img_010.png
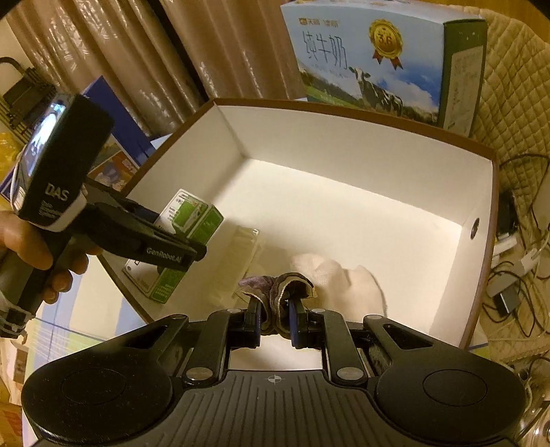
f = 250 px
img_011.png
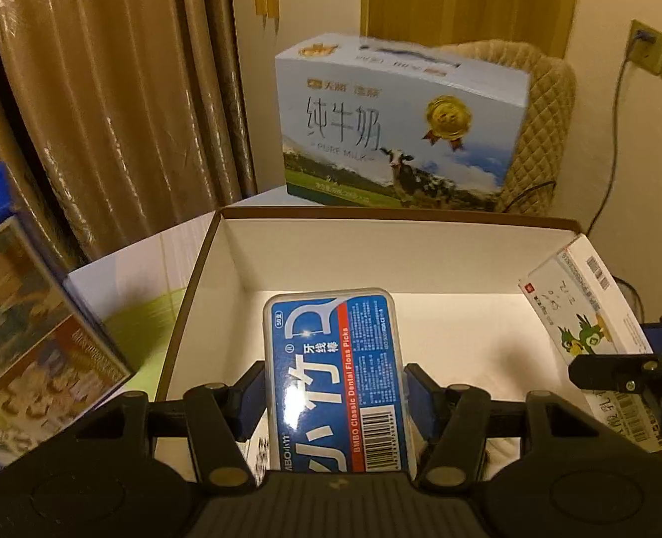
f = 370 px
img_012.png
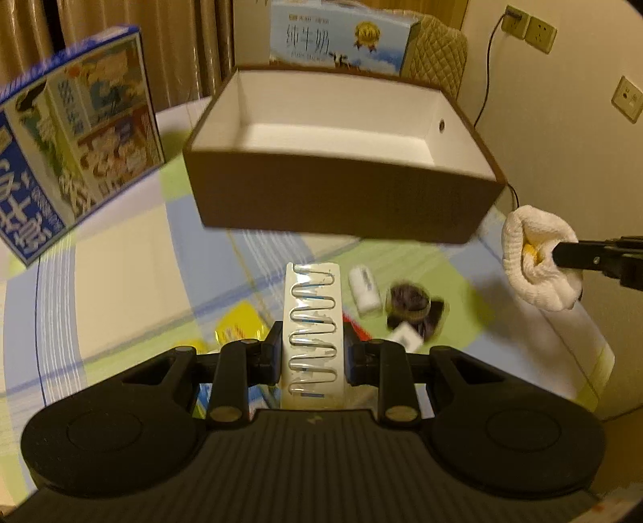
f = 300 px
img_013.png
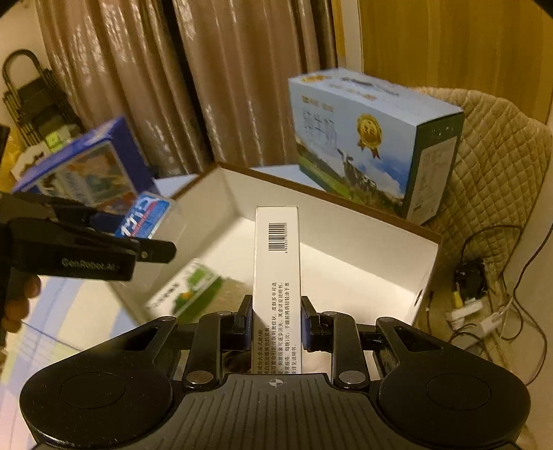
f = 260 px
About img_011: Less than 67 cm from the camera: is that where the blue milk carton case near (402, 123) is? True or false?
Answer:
true
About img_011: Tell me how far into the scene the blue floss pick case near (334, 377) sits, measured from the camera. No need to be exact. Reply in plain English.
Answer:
Somewhere near 13 cm.
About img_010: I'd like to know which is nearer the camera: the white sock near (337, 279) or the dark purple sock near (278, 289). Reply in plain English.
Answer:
Should be the dark purple sock.
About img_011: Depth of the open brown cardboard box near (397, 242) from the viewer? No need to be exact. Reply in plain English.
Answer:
33 cm.
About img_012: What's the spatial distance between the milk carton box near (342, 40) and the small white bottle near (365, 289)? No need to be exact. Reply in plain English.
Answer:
I get 44 cm.
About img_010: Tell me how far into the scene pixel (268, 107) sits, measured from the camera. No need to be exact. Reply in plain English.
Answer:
I'd estimate 27 cm.
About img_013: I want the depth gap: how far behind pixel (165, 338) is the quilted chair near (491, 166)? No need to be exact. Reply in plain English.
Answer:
The quilted chair near (491, 166) is 34 cm farther back.
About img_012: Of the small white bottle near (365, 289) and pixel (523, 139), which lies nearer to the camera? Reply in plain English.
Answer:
The closer one is the small white bottle near (365, 289).
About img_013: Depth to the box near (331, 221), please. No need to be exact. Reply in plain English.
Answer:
That's 32 cm.
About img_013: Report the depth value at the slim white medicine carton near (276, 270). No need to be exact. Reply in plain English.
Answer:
Around 12 cm.
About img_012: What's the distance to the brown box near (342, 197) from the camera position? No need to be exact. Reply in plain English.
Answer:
31 cm.
